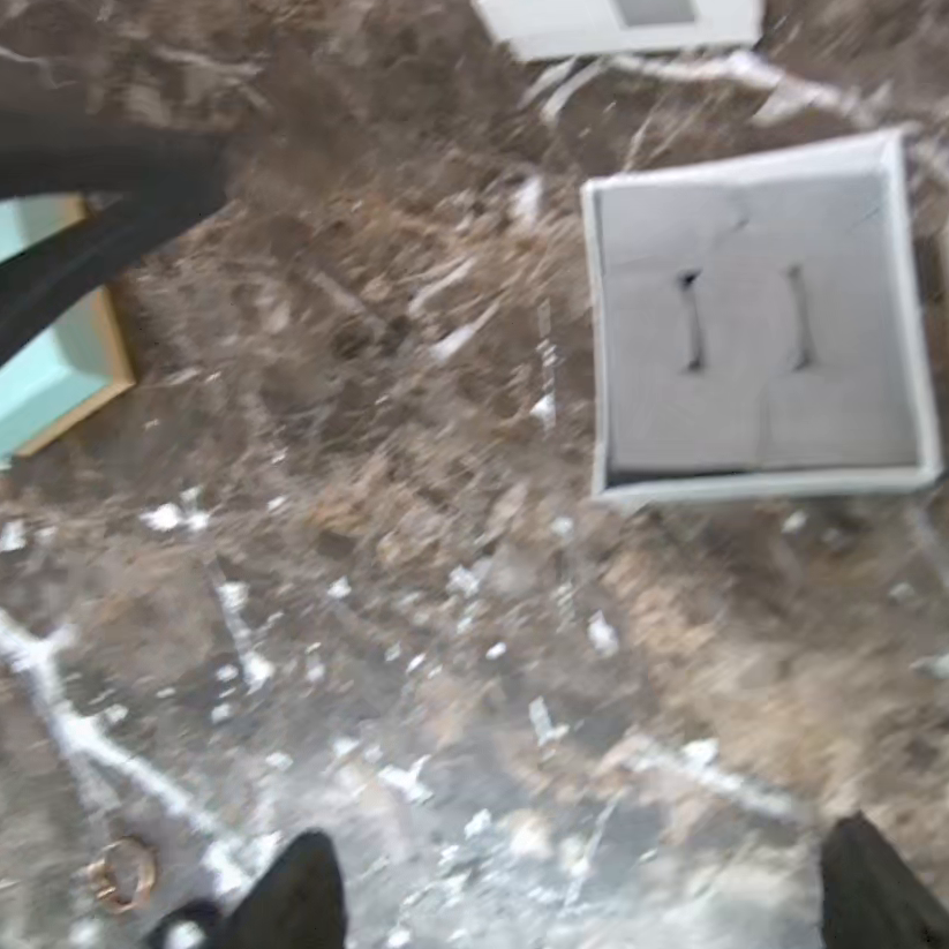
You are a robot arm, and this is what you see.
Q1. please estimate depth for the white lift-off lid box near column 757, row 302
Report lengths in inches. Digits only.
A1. 6.8

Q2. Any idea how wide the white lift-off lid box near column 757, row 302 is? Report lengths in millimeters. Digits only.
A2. 71

